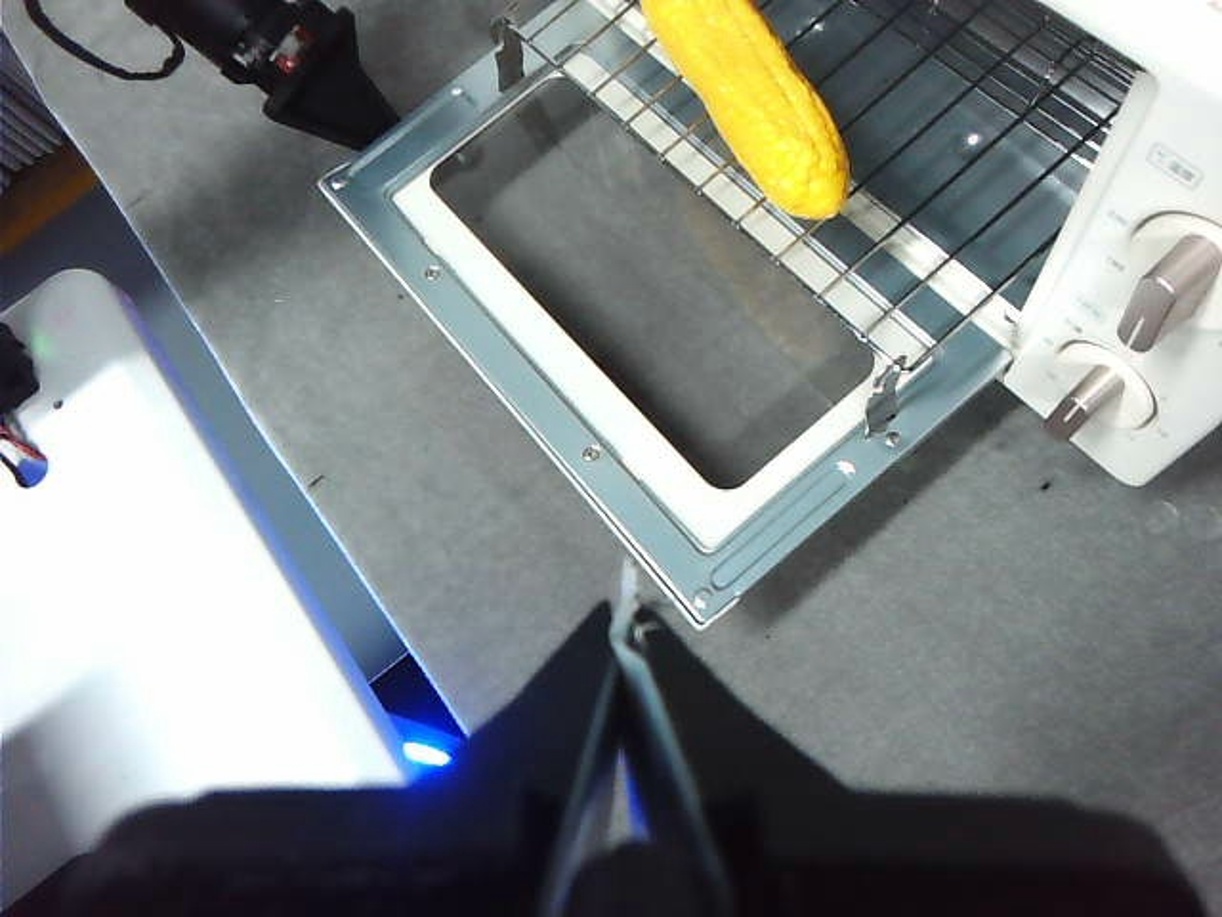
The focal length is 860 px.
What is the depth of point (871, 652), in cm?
35.3
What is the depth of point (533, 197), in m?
0.455
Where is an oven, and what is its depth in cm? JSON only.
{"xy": [722, 362], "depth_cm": 40.7}
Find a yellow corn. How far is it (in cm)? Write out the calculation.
Position in the image: (722, 46)
Edges: (715, 122), (794, 69)
Apparent size = √((794 − 715)² + (122 − 69)²) = 95 px
True size ≈ 3.4 cm
Depth = focal length × true size / apparent size = 860 × 3.4 / 95 = 30.8 cm
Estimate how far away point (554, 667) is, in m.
0.104
